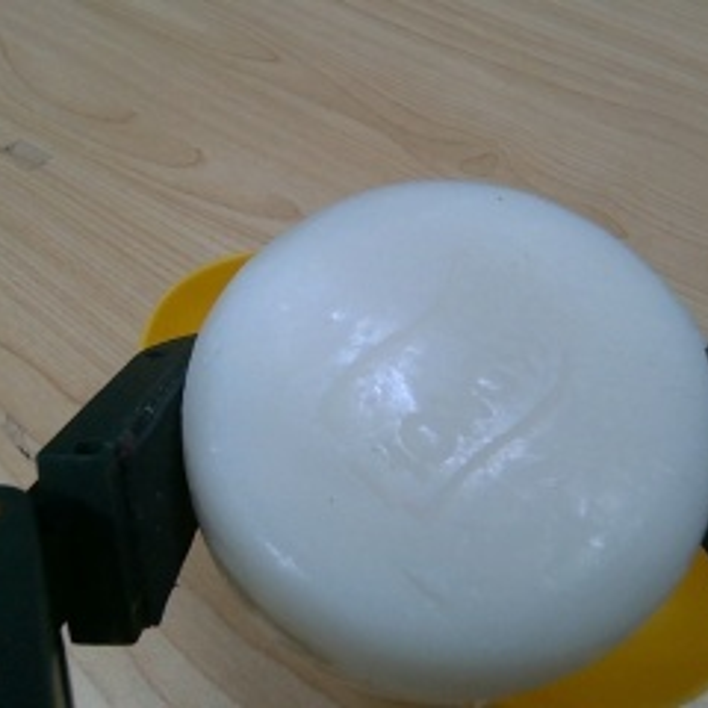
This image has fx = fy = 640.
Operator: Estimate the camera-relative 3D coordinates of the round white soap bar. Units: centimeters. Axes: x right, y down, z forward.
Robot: (0.8, 0.5, 7.3)
